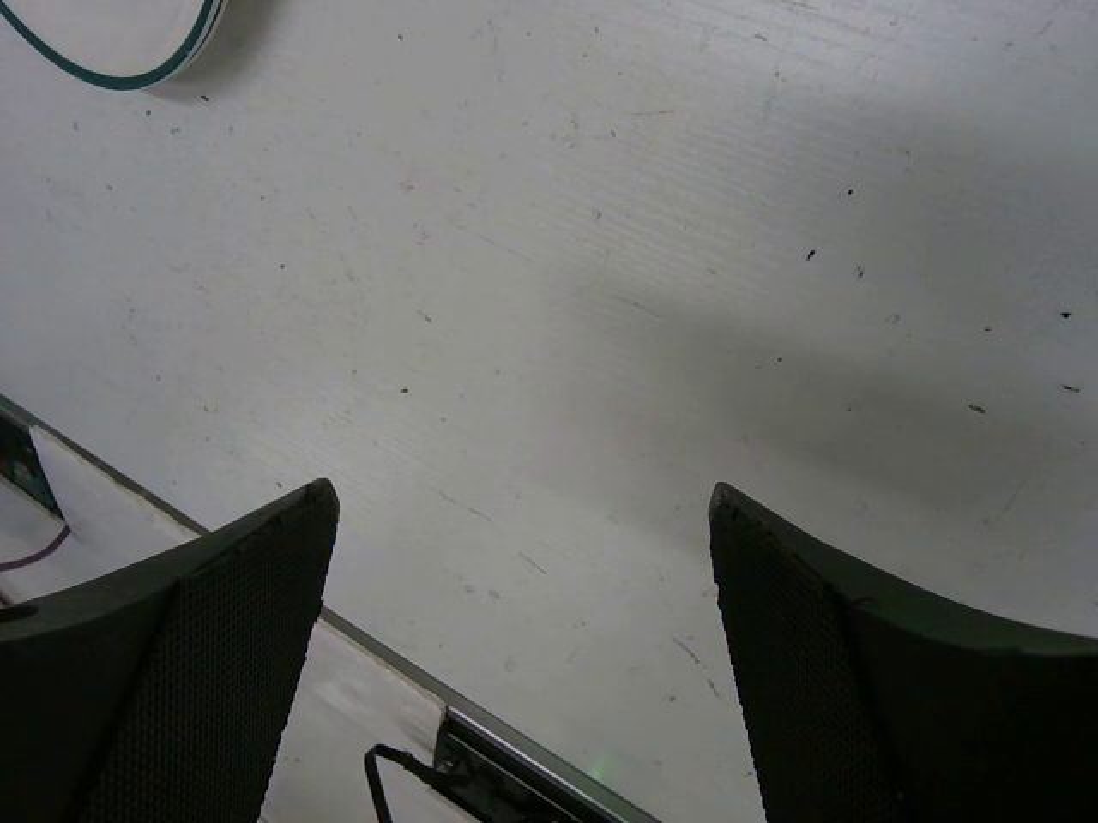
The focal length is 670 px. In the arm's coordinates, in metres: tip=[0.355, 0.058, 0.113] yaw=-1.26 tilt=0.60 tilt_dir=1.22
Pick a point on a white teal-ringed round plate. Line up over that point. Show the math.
White teal-ringed round plate: pixel (115, 43)
Going straight down, the gripper lands at: (675, 337)
Gap right in the picture ≈ -0.240 m
Gap up in the picture ≈ 0.083 m
Picture right, in the arm's axes = (cos(yaw), sin(yaw)) = (cos(-1.26), sin(-1.26)) = (0.306, -0.952)
Picture up, in the arm's axes = (-sin(yaw), cos(yaw)) = (0.952, 0.306)
Move = gap right × picture right + gap up × picture up = -0.240 × (0.306, -0.952) + 0.083 × (0.952, 0.306) = (0.006, 0.254) m
Goal = tip + move = (0.355, 0.058) + (0.006, 0.254) = (0.361, 0.312) m
Length of the move = √(0.006² + 0.254²) = 0.254 m
Lined up to begin with (within 0.02 m)? 0.254 ≥ 0.02, so no
